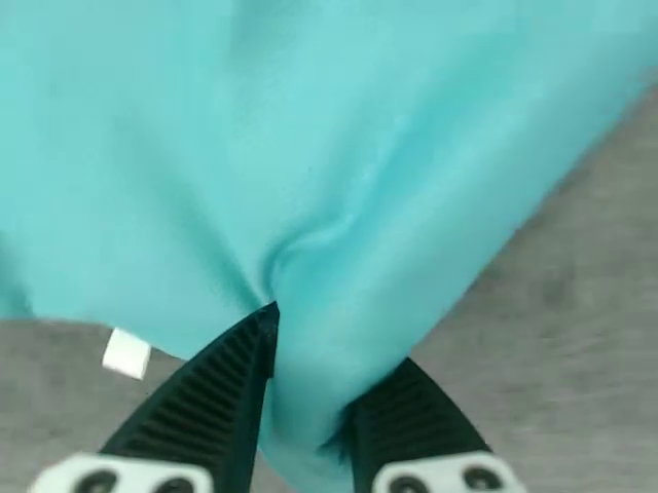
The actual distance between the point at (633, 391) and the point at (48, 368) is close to 22.0 centimetres.
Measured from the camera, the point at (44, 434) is 18.9 centimetres away.
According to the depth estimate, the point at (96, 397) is 18.0 centimetres from the camera.
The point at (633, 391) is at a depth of 17.6 centimetres.
